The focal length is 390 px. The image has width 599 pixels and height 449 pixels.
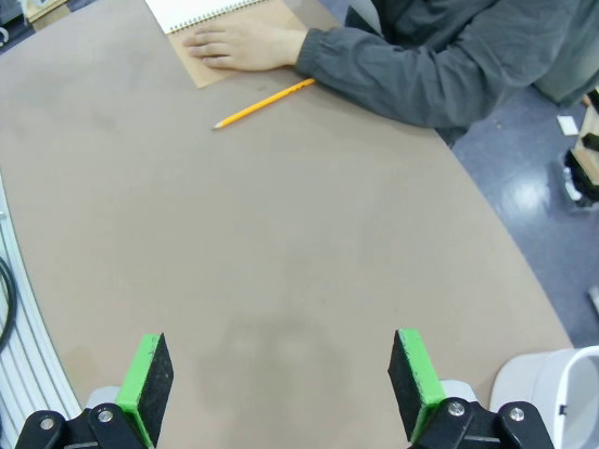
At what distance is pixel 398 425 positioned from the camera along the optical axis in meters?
0.411

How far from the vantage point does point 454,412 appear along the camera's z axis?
0.282 ft

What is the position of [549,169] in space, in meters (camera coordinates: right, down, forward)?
(1.202, -0.267, 1.616)

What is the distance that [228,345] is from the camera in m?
0.428

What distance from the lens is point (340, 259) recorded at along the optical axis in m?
0.472

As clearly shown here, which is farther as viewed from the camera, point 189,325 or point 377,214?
point 377,214

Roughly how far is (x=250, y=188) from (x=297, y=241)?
0.298 feet

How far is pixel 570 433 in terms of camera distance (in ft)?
1.193

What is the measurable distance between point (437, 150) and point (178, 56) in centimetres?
41.6

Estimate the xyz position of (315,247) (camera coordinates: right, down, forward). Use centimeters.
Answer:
(1.9, 2.8, 47.4)

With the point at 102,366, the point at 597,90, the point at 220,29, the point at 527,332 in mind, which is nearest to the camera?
the point at 102,366

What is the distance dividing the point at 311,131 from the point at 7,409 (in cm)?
67.7

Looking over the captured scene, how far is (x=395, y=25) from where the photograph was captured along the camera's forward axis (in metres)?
0.606

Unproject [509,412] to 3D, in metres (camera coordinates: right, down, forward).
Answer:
(0.055, 0.048, 0.083)

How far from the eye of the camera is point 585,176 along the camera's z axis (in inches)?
57.85

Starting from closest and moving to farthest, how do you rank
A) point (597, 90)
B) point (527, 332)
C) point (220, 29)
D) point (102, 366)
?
1. point (102, 366)
2. point (527, 332)
3. point (220, 29)
4. point (597, 90)

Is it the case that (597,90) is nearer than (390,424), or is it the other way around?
(390,424)

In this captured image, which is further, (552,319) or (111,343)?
(552,319)

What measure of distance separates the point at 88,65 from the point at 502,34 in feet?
2.034

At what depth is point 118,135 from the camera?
0.503 meters

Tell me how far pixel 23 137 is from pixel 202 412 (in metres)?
0.479

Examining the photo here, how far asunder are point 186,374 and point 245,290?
12.1 centimetres

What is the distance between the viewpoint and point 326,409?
413mm
